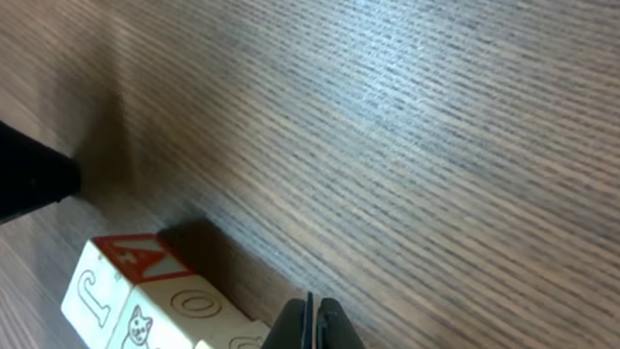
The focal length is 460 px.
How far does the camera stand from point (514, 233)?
4.58 inches

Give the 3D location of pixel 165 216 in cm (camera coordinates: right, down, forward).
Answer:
(-5.7, 1.6, 18.2)

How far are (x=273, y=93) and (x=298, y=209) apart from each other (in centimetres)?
4.1

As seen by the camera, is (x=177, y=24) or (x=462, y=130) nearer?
(x=462, y=130)

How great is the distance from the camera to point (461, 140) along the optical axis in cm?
12.5

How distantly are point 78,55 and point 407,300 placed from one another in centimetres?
19.1

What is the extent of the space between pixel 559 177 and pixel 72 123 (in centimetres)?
20.7

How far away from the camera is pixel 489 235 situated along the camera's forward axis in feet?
0.392

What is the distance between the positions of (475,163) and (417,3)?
0.050 m

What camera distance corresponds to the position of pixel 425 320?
127 millimetres

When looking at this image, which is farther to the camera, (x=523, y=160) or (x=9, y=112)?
(x=9, y=112)

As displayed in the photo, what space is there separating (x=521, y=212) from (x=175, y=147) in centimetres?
12.7

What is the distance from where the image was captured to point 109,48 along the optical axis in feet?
0.683

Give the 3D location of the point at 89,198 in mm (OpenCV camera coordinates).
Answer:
(-100, 11, 208)

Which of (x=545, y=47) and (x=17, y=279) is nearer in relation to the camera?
(x=545, y=47)

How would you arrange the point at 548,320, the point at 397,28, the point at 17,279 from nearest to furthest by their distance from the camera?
the point at 548,320, the point at 397,28, the point at 17,279

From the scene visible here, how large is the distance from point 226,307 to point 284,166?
5.1 cm

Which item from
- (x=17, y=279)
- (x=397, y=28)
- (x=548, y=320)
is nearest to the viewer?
(x=548, y=320)

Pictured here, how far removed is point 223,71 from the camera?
17.0 cm

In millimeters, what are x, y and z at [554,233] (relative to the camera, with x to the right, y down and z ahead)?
(60, 14, 112)

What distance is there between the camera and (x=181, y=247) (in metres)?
0.176

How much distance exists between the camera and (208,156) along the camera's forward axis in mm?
172

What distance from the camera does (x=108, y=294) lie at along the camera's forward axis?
15.1 cm
